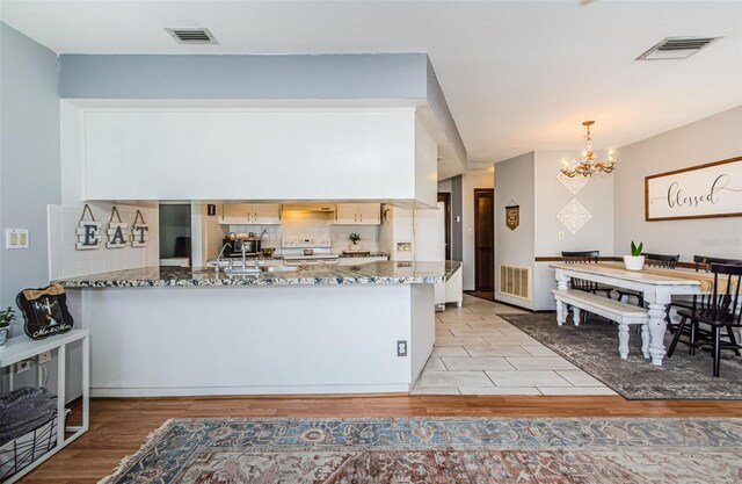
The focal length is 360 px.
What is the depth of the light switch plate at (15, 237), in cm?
219.8
